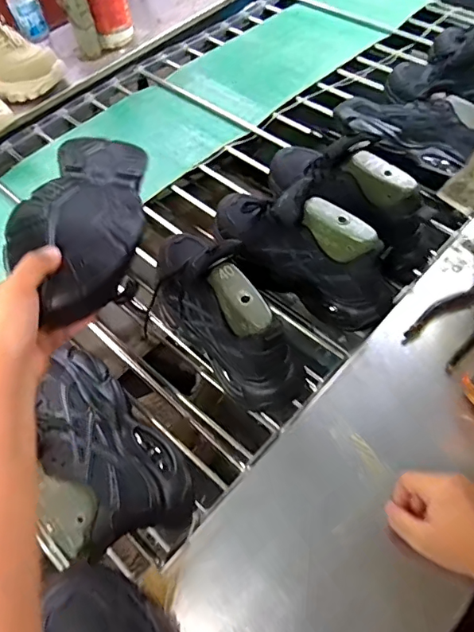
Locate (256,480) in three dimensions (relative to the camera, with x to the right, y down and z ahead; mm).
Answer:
(21, 179, 524)

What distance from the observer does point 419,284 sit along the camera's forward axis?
0.702m

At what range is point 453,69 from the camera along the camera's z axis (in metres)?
0.830

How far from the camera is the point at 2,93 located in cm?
103.4

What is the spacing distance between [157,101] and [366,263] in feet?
2.337

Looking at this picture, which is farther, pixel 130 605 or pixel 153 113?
pixel 153 113

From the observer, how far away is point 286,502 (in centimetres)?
51.5

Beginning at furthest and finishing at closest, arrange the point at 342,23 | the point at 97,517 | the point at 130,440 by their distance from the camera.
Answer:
the point at 342,23, the point at 130,440, the point at 97,517

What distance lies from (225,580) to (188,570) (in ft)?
0.129

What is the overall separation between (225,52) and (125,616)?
1198mm

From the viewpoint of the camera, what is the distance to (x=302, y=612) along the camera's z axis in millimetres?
469

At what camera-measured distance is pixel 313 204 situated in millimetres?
632

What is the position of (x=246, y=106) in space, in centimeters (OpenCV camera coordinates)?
(2.0, -46.3, 106.4)

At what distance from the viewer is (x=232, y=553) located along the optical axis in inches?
19.57

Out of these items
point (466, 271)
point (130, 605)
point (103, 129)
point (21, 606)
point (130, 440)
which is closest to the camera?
point (21, 606)

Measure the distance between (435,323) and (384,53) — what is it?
809 millimetres

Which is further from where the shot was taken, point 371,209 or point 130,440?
point 371,209

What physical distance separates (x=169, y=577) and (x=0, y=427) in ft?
0.868

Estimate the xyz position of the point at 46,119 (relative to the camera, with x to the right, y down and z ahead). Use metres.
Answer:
(-0.421, -0.433, 1.065)

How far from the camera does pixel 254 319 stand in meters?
0.539

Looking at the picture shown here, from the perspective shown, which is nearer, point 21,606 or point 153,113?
point 21,606

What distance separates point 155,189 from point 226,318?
0.416 m

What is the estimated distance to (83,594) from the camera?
0.408 metres
